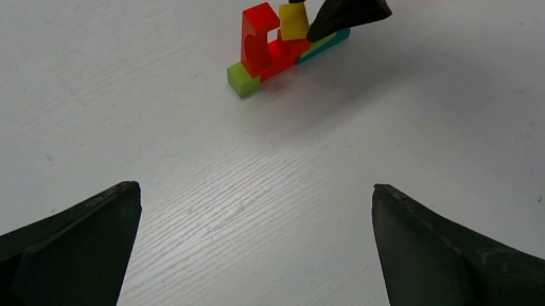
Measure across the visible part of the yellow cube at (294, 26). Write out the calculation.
Actual span ≈ 3.3 cm
Endpoints: (292, 4), (296, 39)
Span in pixels = √((296 - 292)² + (39 - 4)²) = 35 px
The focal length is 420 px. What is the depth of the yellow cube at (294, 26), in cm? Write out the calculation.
Depth = focal length × actual span / span in pixels = 420 × 3.3 / 35 = 39.6 cm
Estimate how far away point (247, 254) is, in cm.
37.6
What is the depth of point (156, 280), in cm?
36.1
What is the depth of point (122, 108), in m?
0.42
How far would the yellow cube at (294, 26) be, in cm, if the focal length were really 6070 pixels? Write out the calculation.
Depth = focal length × actual span / span in pixels = 6070 × 3.3 / 35 = 572.3 cm
